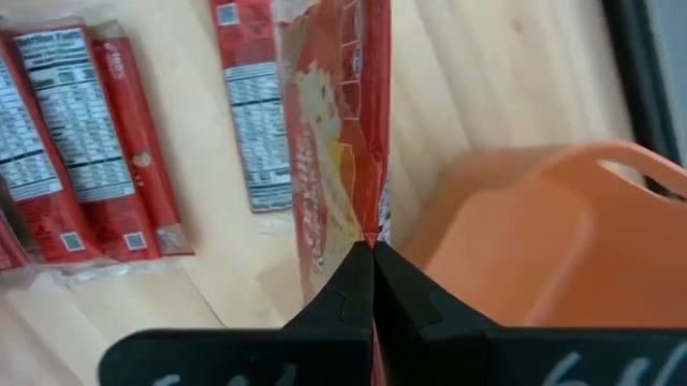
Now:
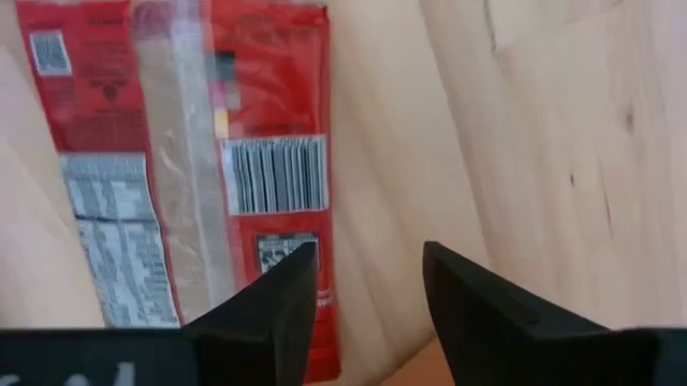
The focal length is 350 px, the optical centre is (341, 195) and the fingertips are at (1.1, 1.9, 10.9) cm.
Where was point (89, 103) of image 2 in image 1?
[246, 37]
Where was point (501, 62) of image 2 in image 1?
[451, 9]
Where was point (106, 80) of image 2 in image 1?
[257, 24]
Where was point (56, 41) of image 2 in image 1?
[230, 7]
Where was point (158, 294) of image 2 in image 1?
[281, 144]
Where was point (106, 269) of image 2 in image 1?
[250, 134]
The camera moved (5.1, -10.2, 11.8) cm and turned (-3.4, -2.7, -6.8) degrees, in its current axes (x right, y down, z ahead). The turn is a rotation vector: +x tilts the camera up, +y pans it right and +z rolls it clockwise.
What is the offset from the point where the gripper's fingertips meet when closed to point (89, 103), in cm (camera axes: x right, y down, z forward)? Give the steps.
Match in image 1: (246, 37)
Lens distortion: small
Corrected for the turn = (246, 37) rotated by (3.4, 2.7, 6.8) degrees = (282, 4)
Disparity in x = 282 − 89 = 193 px
Pixels from centre = 282 − 341 = -59 px
Depth = (focal length × move right − pixels from centre × move ahead) / disparity = (350 × 5.1 − (-59) × 11.8) / 193 = (1785 − (-696.2)) / 193 = 2481.2 / 193 = 12.9 cm
Right of the camera = (x − centre x) × depth / focal length = (89 − 341) × 12.9 / 350 = -9.3 cm
Down from the camera = (y − centre y) × depth / focal length = (103 − 195) × 12.9 / 350 = -3.4 cm
Offset = (right, down, depth) − fingertips = (-9.3, -3.4, 12.9) − (1.1, 1.9, 10.9) = (-10.4, -5.3, 2.0) cm
Is that point where the fingertips would close? no
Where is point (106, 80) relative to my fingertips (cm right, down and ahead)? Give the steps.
Match in image 1: (257, 24)
Lens distortion: small
Corrected for the turn = (257, 24) rotated by (3.4, 2.7, 6.8) degrees = (294, -9)
Disparity in x = 294 − 106 = 188 px
Pixels from centre = 294 − 341 = -47 px
Depth = (focal length × move right − pixels from centre × move ahead) / disparity = (350 × 5.1 − (-47) × 11.8) / 188 = (1785 − (-554.6)) / 188 = 2339.6 / 188 = 12.4 cm
Right of the camera = (x − centre x) × depth / focal length = (106 − 341) × 12.4 / 350 = -8.3 cm
Down from the camera = (y − centre y) × depth / focal length = (80 − 195) × 12.4 / 350 = -4.1 cm
Offset = (right, down, depth) − fingertips = (-8.3, -4.1, 12.4) − (1.1, 1.9, 10.9) = (-9.4, -6.0, 1.5) cm
Is that point where the fingertips would close? no
